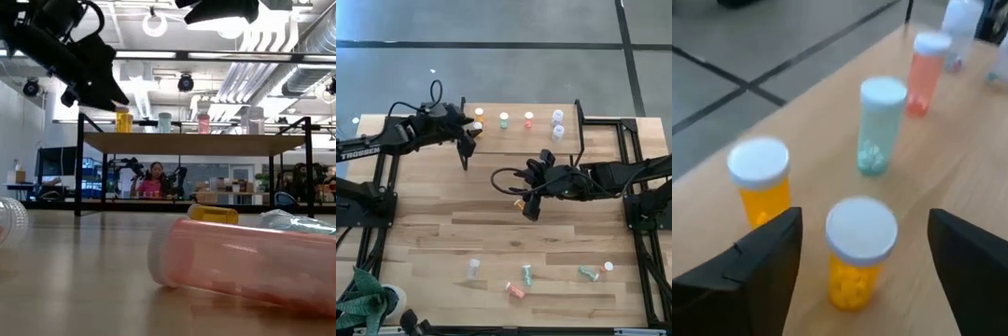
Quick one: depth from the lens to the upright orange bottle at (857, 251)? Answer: about 105 mm
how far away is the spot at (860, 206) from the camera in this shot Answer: about 119 mm
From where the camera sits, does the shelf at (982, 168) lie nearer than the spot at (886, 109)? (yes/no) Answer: no
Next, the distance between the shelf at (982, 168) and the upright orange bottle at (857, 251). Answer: about 155 mm
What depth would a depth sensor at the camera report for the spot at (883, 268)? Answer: about 165 mm
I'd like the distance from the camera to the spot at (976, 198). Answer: about 201 mm
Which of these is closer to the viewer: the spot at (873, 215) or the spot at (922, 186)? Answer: the spot at (873, 215)
